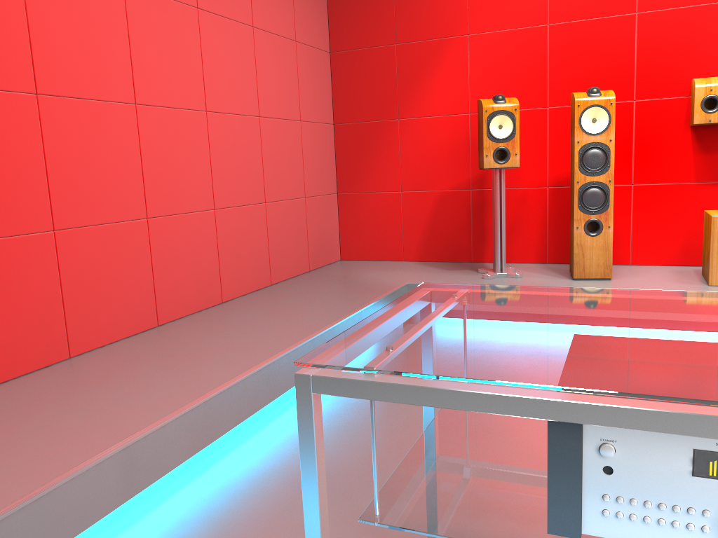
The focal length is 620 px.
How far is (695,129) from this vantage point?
362cm

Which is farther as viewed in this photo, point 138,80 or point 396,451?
point 138,80

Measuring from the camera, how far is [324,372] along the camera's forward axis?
2.62 feet

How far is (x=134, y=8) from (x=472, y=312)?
2370mm

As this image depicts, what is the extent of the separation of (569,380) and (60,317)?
2180 millimetres

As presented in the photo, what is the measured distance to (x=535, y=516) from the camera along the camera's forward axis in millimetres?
798

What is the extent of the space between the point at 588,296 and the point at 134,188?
7.13ft

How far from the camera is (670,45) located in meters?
3.60

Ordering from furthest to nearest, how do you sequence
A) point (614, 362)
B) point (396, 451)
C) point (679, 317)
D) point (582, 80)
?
point (582, 80) > point (396, 451) > point (679, 317) > point (614, 362)

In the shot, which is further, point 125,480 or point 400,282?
point 400,282

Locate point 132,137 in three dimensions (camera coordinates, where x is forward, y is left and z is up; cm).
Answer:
(270, 98, 57)

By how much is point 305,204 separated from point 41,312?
2.11 m

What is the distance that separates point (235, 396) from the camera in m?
2.06

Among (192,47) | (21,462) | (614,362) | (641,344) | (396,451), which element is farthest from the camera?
(192,47)

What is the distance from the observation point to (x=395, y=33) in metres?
4.23

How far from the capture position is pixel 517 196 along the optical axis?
4.09 meters

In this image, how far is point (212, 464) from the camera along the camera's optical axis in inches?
79.7

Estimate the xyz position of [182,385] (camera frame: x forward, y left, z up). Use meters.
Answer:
(2.05, 0.58, -0.39)

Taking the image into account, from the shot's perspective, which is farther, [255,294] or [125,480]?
[255,294]

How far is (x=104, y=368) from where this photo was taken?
7.49 feet

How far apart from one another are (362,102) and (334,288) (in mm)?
1546

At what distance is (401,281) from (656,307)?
2.71 metres

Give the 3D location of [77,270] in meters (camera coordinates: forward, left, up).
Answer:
(2.45, 1.11, -0.01)
